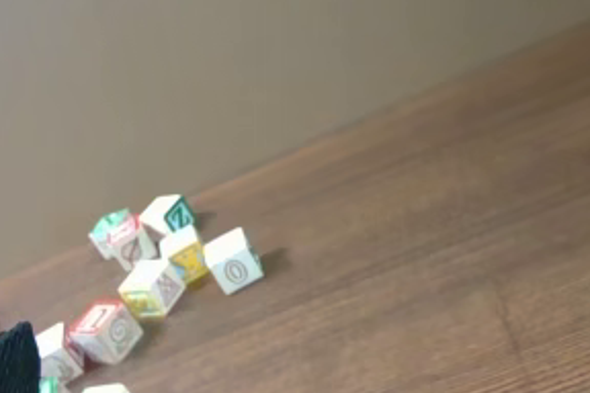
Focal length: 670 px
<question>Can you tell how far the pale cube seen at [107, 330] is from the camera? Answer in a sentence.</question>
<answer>Measured from the camera, the pale cube seen at [107, 330] is 44.6 cm away.</answer>
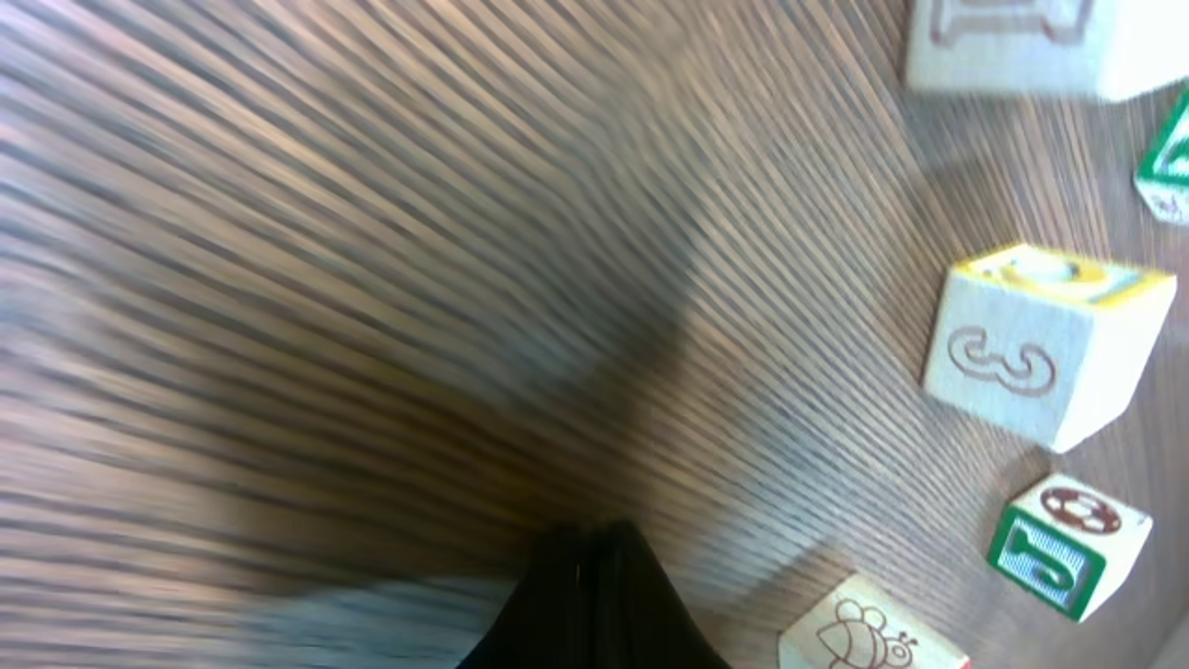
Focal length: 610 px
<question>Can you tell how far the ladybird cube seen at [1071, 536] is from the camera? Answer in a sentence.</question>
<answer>Measured from the camera, the ladybird cube seen at [1071, 536] is 18.8 cm away.</answer>
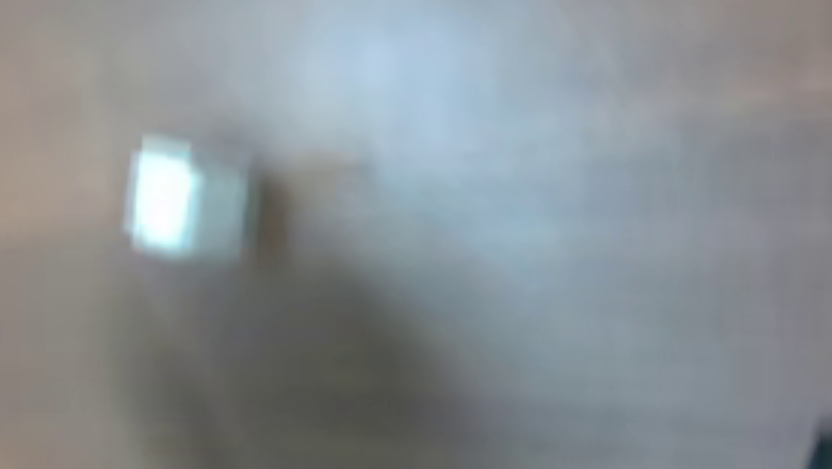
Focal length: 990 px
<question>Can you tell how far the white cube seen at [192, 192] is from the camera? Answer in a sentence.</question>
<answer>Measured from the camera, the white cube seen at [192, 192] is 33.8 cm away.</answer>
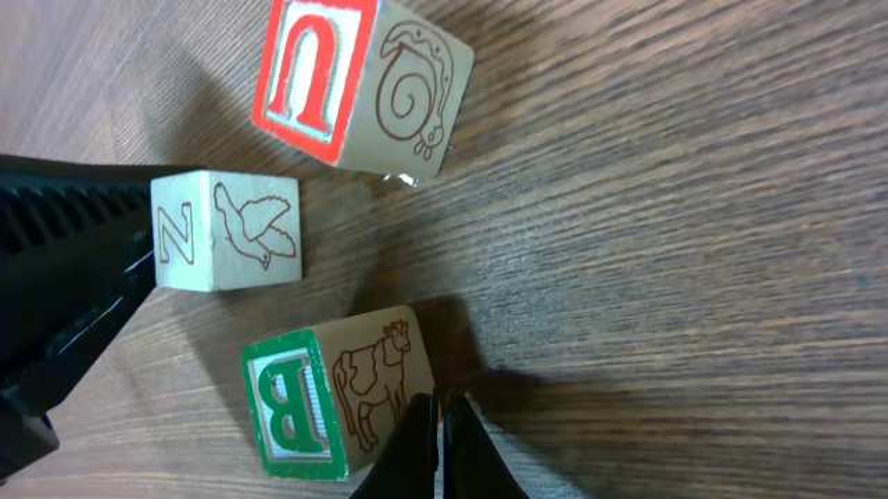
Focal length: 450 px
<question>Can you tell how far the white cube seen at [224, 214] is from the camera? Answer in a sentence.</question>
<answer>Measured from the camera, the white cube seen at [224, 214] is 11.2 cm away.</answer>
